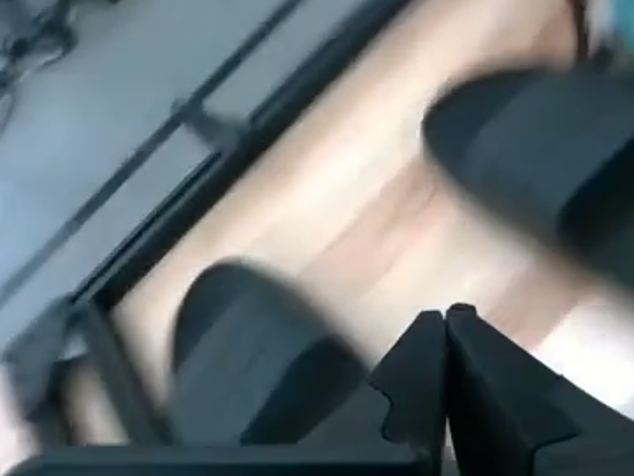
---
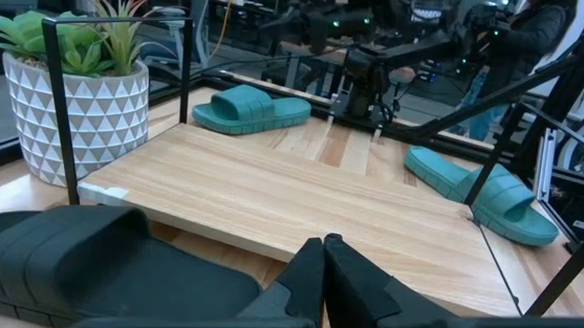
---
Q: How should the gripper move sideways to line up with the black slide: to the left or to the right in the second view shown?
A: left
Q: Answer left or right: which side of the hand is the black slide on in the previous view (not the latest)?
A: right
